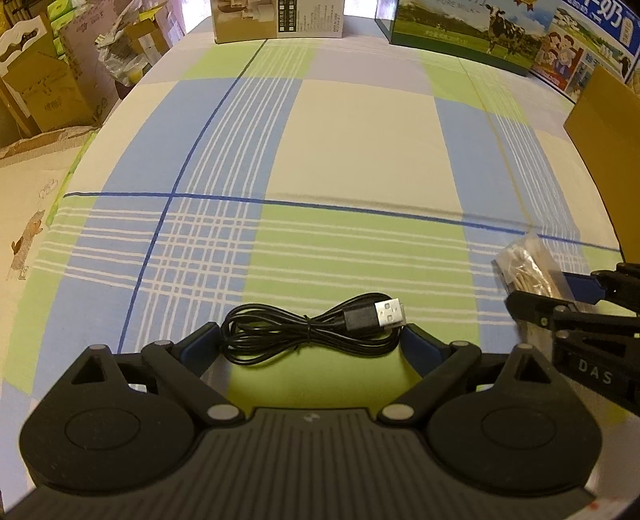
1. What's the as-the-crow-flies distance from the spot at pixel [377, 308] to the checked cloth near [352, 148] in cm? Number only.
14.3
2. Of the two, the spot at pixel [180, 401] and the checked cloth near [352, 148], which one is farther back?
checked cloth near [352, 148]
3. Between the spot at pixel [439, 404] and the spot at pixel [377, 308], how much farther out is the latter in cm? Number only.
7.8
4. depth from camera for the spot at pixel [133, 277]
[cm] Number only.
17.3
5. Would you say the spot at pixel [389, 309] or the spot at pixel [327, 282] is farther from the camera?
spot at pixel [327, 282]
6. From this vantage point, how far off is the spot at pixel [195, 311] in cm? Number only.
16.5
